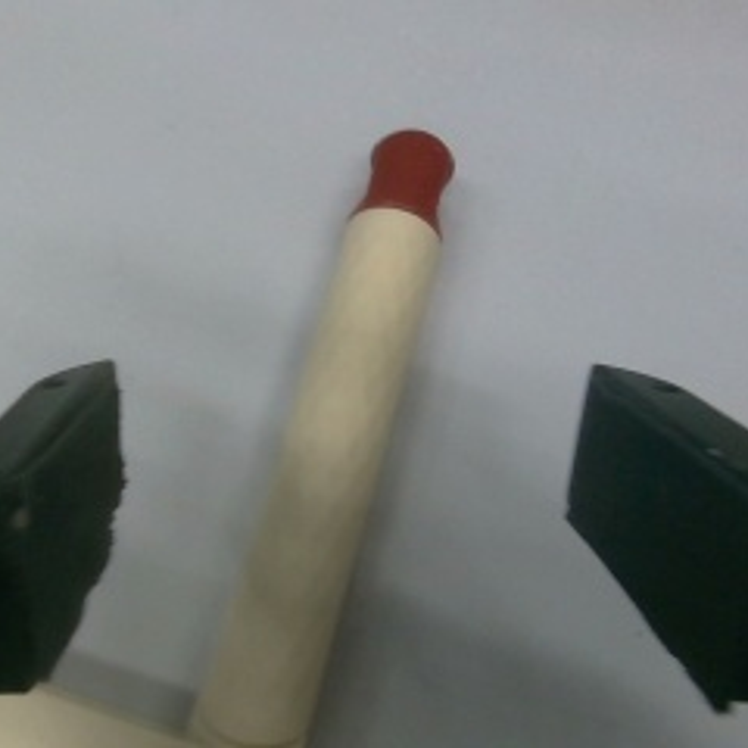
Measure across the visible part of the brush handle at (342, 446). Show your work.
True size ≈ 2.0 cm
Edges: (288, 431), (381, 458)
Size in pixels = √((381 − 288)² + (458 − 431)²) = 97 px
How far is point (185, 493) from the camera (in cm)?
14.7
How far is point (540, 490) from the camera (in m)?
0.15
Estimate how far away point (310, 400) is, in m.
0.14
